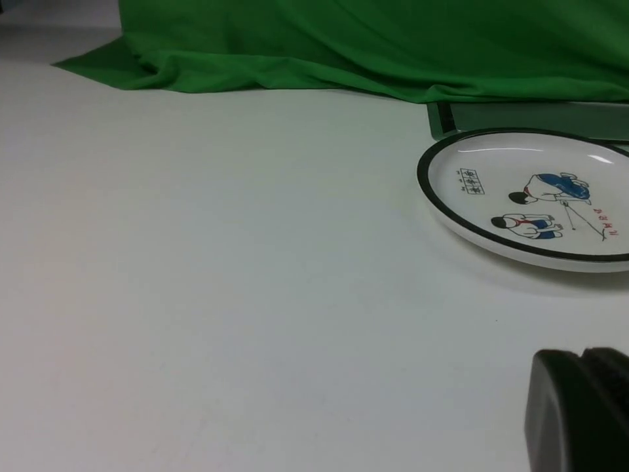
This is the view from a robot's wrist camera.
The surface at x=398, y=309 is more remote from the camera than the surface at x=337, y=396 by 0.05 m.
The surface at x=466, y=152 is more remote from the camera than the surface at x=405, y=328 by 0.15 m.
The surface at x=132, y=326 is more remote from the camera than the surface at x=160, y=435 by 0.06 m.
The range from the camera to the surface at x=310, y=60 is 0.62 m.
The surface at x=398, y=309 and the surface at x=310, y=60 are 0.37 m apart.
